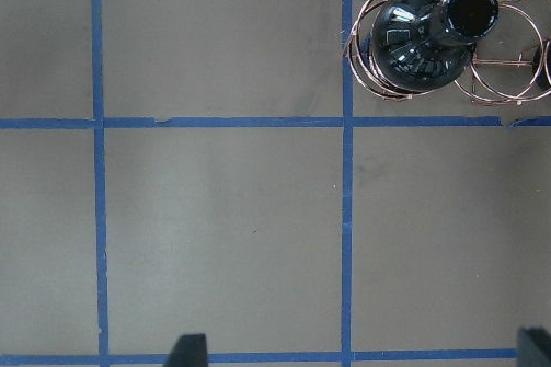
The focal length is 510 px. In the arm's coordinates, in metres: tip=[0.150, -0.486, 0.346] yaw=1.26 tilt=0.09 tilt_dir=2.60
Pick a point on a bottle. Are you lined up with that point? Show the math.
Bottle: pixel (426, 31)
Going straight down, the gripper lands at: (328, 209)
Error right in the image ≈ 0.053 m
Error up in the image ≈ 0.128 m
Image right, in the arm's axes = (cos(yaw), sin(yaw)) = (cos(1.26), sin(1.26)) = (0.306, 0.952)
Image up, in the arm's axes = (-sin(yaw), cos(yaw)) = (-0.952, 0.306)
Move = error right × image right + error up × image up = 0.053 × (0.306, 0.952) + 0.128 × (-0.952, 0.306) = (-0.106, 0.090) m
Target = tip + move = (0.150, -0.486) + (-0.106, 0.090) = (0.044, -0.396) m
Length of the move = √((-0.106)² + 0.090²) = 0.139 m
Lined up (within 0.02 m)? 0.139 ≥ 0.02, so no
